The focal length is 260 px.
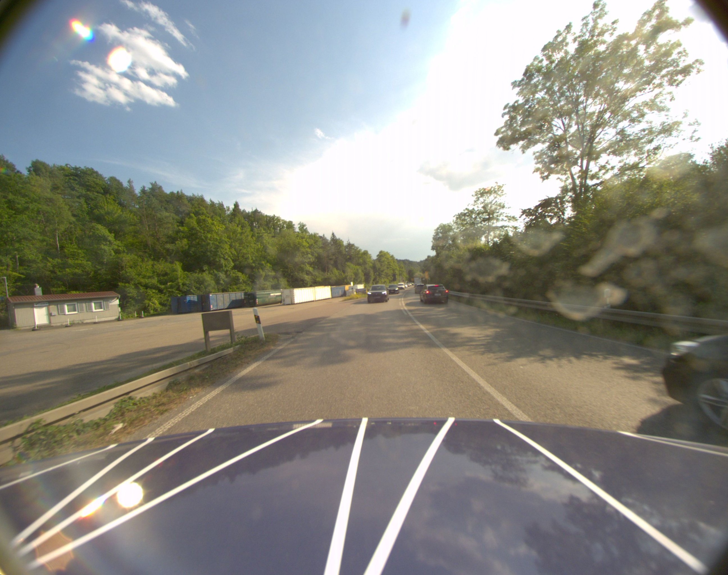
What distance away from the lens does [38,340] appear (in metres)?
19.0

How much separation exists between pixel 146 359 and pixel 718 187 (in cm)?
2085

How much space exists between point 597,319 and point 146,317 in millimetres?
47839

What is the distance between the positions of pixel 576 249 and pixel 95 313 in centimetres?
4900

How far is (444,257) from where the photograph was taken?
39340 mm

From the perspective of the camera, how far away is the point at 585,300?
9.53 metres

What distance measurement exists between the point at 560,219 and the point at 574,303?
13.9 m

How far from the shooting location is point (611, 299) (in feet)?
27.6

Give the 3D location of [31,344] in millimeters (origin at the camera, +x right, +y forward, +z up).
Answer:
(-21088, 16134, -3437)

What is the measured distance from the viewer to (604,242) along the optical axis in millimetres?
8094

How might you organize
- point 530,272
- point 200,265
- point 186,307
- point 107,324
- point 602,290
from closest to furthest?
point 602,290 → point 530,272 → point 107,324 → point 186,307 → point 200,265

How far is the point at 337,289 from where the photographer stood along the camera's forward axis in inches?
2222

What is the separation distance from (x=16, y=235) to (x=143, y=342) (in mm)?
39809

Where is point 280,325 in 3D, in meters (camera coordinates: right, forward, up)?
(-4.61, 13.84, -1.92)

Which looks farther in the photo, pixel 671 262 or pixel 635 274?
pixel 635 274

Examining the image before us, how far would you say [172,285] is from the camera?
41903 mm

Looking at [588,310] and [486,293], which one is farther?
[486,293]

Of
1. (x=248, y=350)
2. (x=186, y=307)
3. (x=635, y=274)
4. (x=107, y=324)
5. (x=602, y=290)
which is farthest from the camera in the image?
(x=186, y=307)

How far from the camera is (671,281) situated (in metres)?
7.35

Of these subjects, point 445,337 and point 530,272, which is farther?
point 530,272

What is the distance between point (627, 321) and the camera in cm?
661

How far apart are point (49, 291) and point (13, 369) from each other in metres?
42.7

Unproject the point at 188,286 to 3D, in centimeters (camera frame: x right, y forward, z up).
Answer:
(-2992, 4331, 68)
